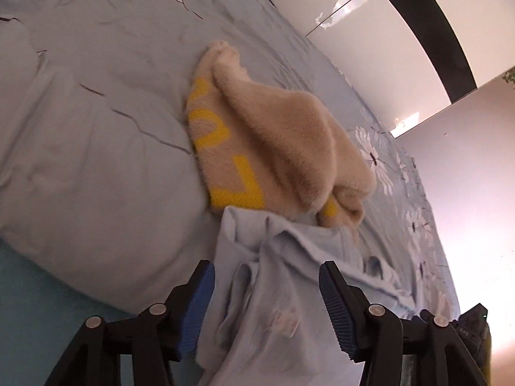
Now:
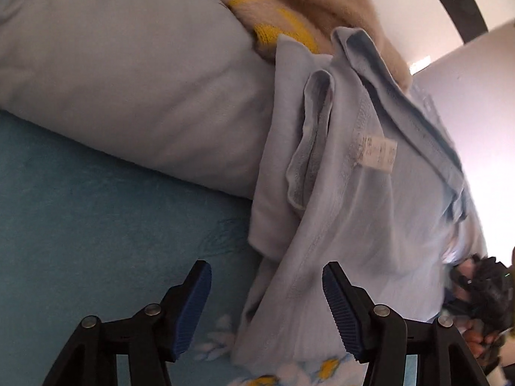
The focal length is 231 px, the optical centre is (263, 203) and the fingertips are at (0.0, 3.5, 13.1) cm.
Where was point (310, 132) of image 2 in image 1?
[234, 309]
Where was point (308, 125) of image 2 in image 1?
[233, 305]
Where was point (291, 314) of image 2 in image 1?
out of view
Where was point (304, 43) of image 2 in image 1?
[249, 208]
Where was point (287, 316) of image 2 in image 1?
out of view
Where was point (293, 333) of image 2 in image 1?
out of view
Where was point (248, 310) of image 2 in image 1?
out of view
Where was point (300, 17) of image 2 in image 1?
[255, 163]
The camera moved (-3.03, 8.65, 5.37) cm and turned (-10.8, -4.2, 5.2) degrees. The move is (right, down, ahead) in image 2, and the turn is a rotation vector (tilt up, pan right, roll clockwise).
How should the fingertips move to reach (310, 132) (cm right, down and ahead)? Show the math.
Same point in image 1: (234, 309)
Lens distortion: too large to triangulate
Estimated depth ~ 11.3 cm
Right of the camera ~ 2.4 cm
Down from the camera ~ -3.7 cm
Offset = (right, down, depth) - fingertips = (2.4, -3.7, 11.3) - (0.0, 3.5, 13.1) = (2.4, -7.2, -1.8) cm
If I closed now, would that point be between the fingertips? no
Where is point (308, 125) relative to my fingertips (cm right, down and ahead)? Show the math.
Same point in image 1: (233, 305)
Lens distortion: too large to triangulate
Estimated depth ~ 11.3 cm
Right of the camera ~ 2.3 cm
Down from the camera ~ -4.0 cm
Offset = (right, down, depth) - fingertips = (2.3, -4.0, 11.3) - (0.0, 3.5, 13.1) = (2.3, -7.5, -1.8) cm
If I closed now, would that point be between the fingertips? no
